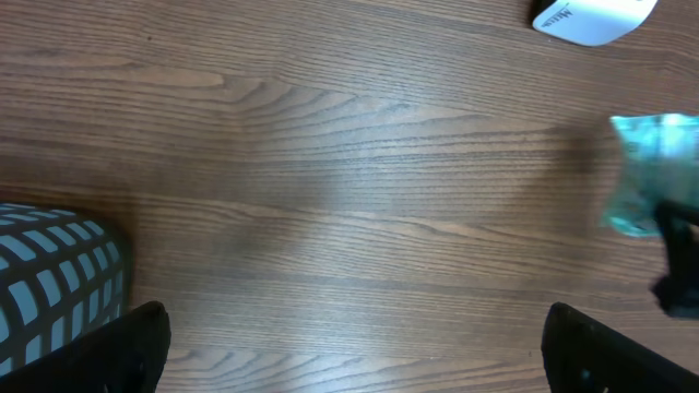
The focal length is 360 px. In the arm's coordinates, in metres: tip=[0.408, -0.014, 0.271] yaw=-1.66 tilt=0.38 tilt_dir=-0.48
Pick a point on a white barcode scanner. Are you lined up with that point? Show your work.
White barcode scanner: pixel (588, 22)
Going straight down, the gripper lands at: (309, 201)
Error right in the picture ≈ 0.266 m
Error up in the picture ≈ 0.180 m
Picture right, in the arm's axes = (cos(yaw), sin(yaw)) = (cos(-1.66), sin(-1.66)) = (-0.089, -0.996)
Picture up, in the arm's axes = (-sin(yaw), cos(yaw)) = (0.996, -0.089)
Move = error right × picture right + error up × picture up = 0.266 × (-0.089, -0.996) + 0.180 × (0.996, -0.089) = (0.156, -0.281) m
New position = tip + move = (0.408, -0.014) + (0.156, -0.281) = (0.564, -0.295) m
Distance to move = √(0.156² + (-0.281)²) = 0.321 m
Lined up (within 0.02 m)? 0.321 ≥ 0.02, so no
